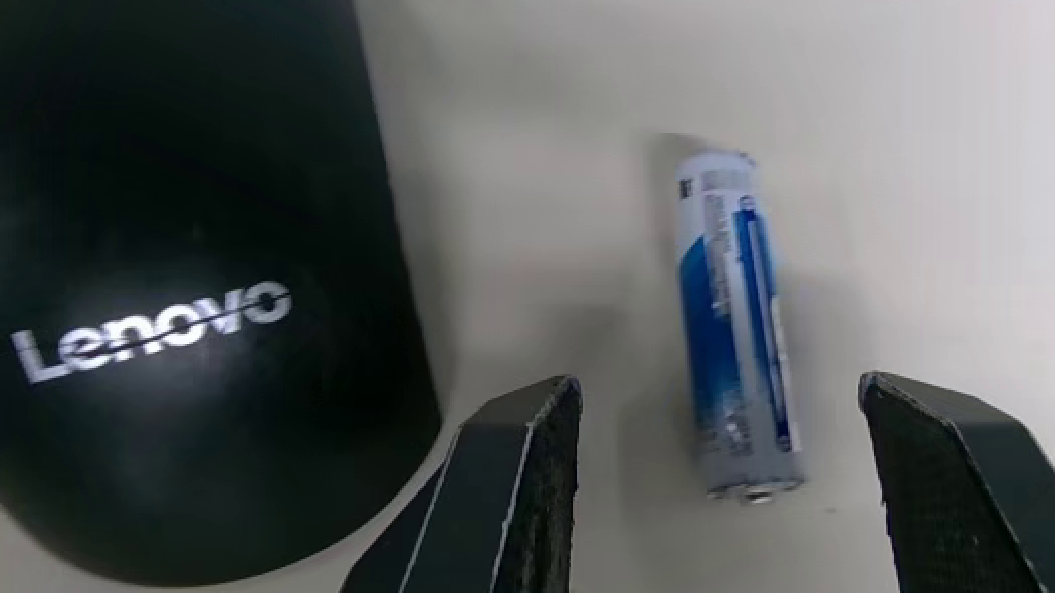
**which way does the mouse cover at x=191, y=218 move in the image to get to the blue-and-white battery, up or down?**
Down.

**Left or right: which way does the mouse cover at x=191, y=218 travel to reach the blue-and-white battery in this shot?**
Right.

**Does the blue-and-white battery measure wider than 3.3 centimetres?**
No.

